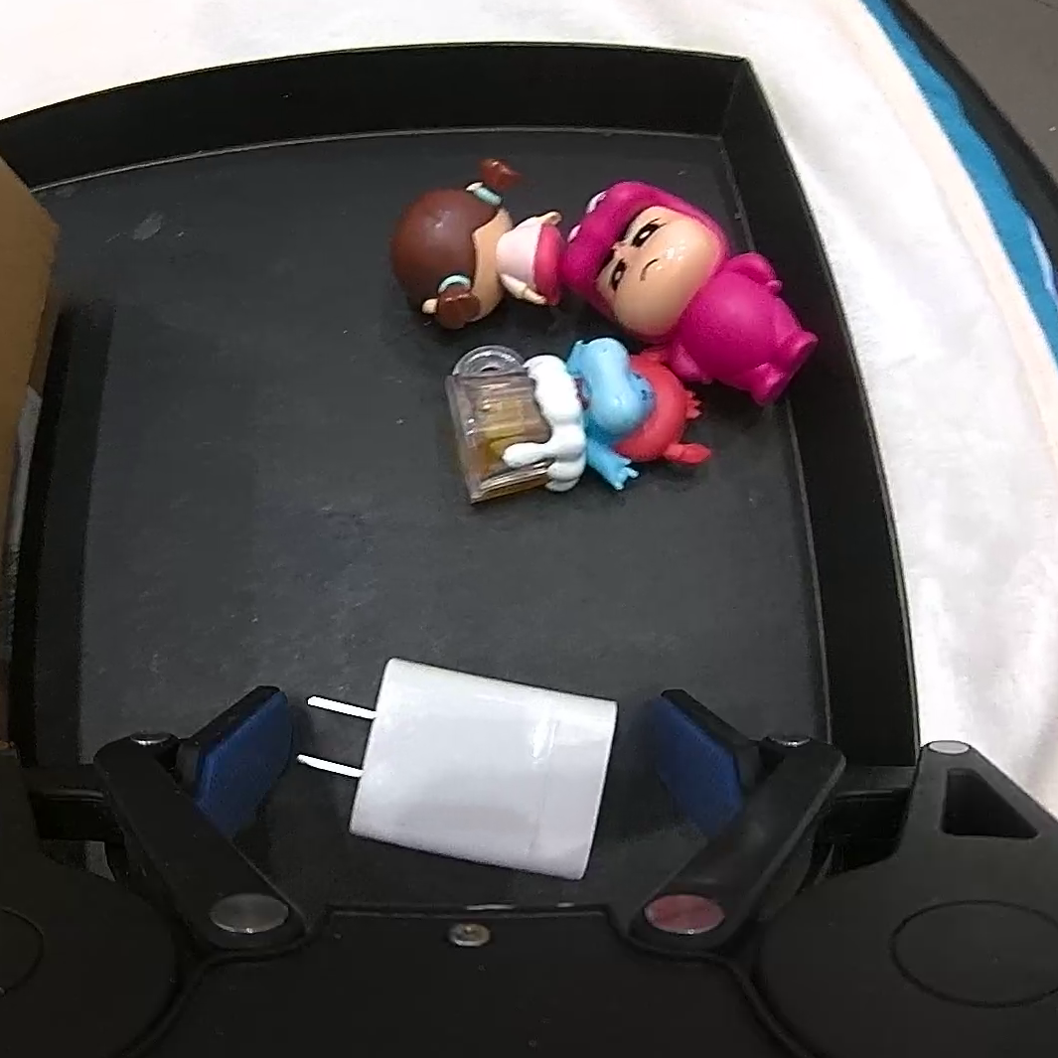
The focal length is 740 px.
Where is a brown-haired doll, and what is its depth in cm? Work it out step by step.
Pixel: (460, 249)
Edge pixels: (391, 265), (556, 221)
Span in the image = √((556 - 391)² + (265 - 221)²) = 171 px
True span ≈ 4.1 cm
Depth = focal length × true span / span in the image = 740 × 4.1 / 171 = 17.7 cm
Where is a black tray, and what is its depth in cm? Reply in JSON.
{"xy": [245, 497], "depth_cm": 17.0}
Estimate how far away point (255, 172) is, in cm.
20.5
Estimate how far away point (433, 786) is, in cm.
13.3
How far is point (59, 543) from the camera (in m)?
0.167
